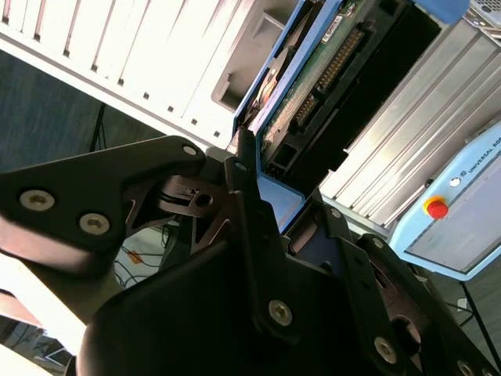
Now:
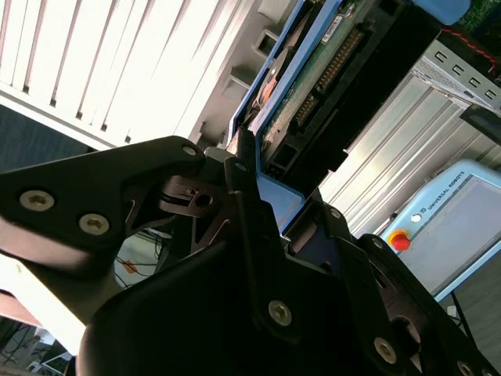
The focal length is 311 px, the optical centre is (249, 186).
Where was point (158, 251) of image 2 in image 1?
[165, 239]
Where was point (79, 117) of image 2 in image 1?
[94, 70]
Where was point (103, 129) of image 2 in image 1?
[120, 84]
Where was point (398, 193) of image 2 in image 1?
[433, 158]
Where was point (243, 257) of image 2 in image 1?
on the gripper
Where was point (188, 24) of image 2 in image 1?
out of view
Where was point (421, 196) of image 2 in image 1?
[461, 158]
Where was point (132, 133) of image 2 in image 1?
[150, 91]
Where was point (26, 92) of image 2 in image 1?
[37, 39]
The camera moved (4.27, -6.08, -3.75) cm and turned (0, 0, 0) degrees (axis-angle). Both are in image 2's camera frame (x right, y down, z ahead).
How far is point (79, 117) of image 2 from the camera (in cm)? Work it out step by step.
Match in image 1: (94, 70)
Lens distortion: small
Corrected for the turn = (94, 70) rotated by (0, 0, 0) degrees = (94, 70)
Parallax in y = 70 − 117 = -47 px
Pixels from centre = 70 − 186 = -116 px
Depth = (focal length × move down − pixels from centre × move ahead) / parallax = (311 × (-6.08) − (-116) × (-3.75)) / (-47) = (-1890.88 − 435) / (-47) = -2325.88 / (-47) = 49.5 cm
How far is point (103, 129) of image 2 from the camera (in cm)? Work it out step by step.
Match in image 1: (120, 84)
Lens distortion: small
Corrected for the turn = (120, 84) rotated by (0, 0, 0) degrees = (120, 84)
Parallax in y = 84 − 129 = -45 px
Pixels from centre = 84 − 186 = -102 px
Depth = (focal length × move down − pixels from centre × move ahead) / parallax = (311 × (-6.08) − (-102) × (-3.75)) / (-45) = (-1890.88 − 382.5) / (-45) = -2273.38 / (-45) = 50.5 cm
